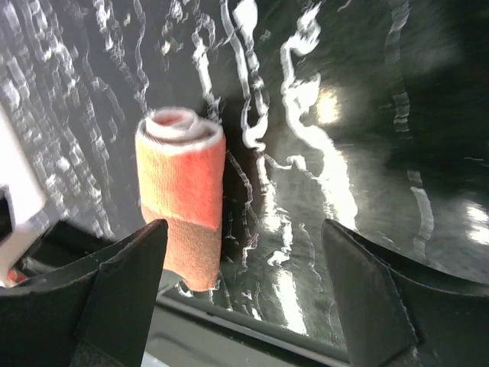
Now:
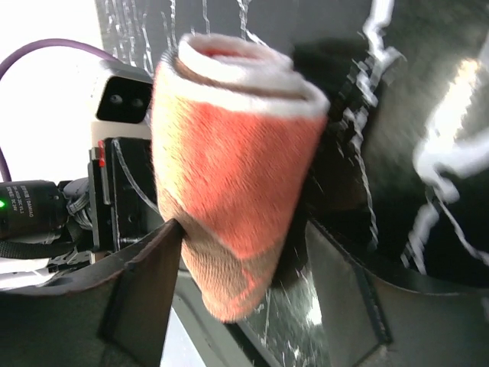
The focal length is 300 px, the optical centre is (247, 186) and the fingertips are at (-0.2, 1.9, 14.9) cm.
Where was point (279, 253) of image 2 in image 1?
[220, 233]
